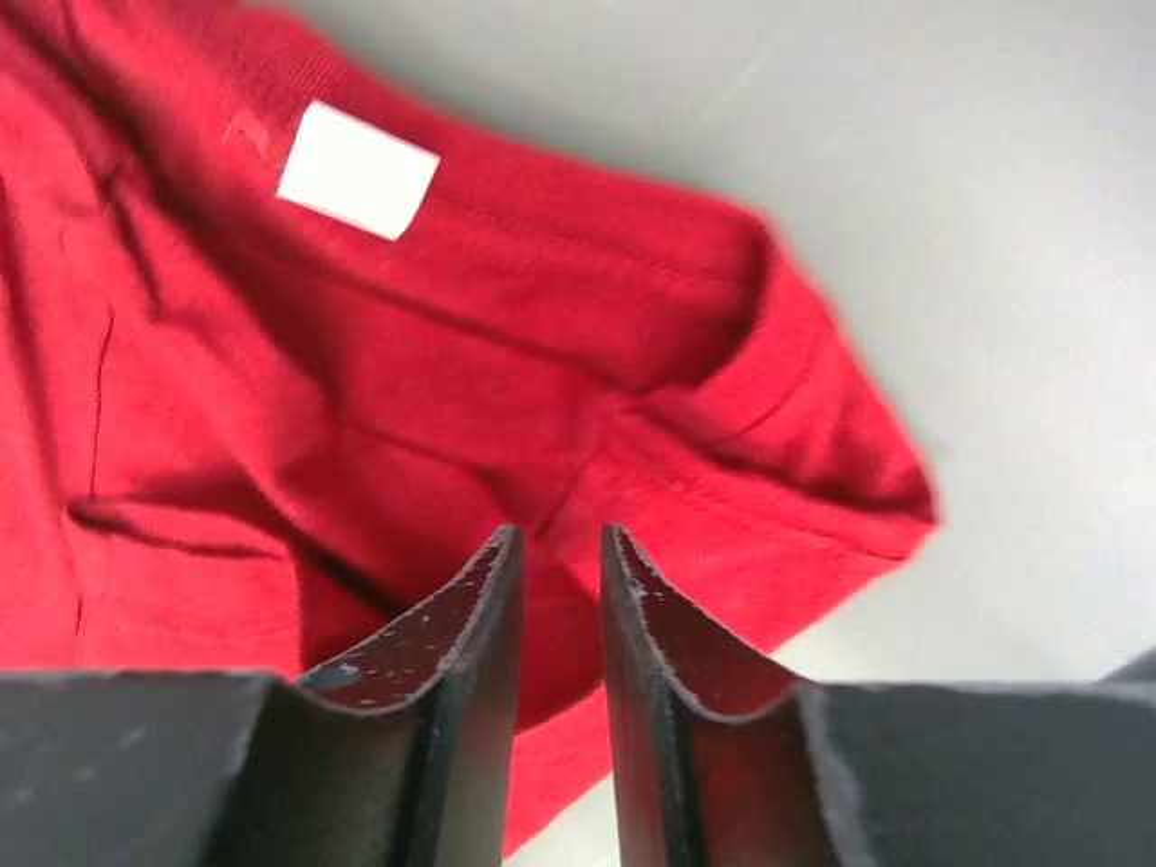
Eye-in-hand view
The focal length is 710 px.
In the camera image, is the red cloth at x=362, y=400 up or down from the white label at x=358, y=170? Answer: down
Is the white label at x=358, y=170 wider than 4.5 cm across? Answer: nope
